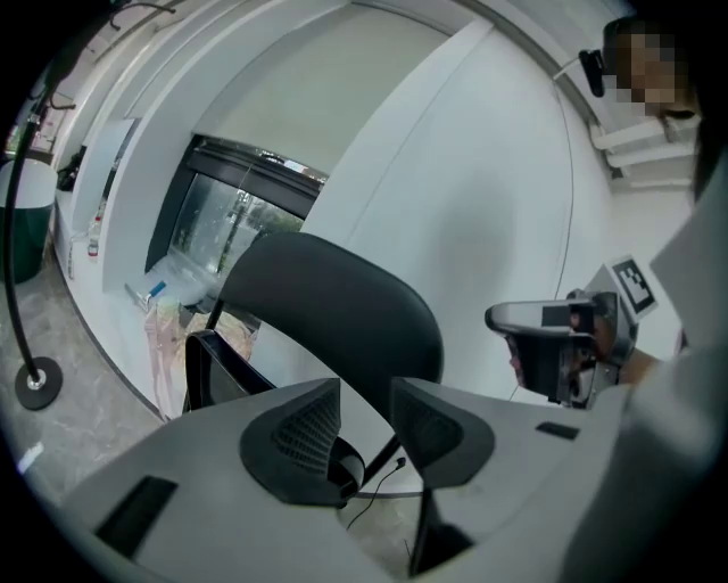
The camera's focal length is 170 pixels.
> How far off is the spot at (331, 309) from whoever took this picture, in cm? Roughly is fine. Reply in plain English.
Maybe 27 cm.
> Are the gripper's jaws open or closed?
Open, with a gap between them
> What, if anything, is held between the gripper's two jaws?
The gripper isn't holding anything between its jaws.
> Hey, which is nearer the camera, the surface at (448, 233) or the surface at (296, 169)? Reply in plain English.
The surface at (448, 233) is closest.
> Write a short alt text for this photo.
Fisheye view from a gripper facing a black chair in a white room, with a window behind it and a person at the right.
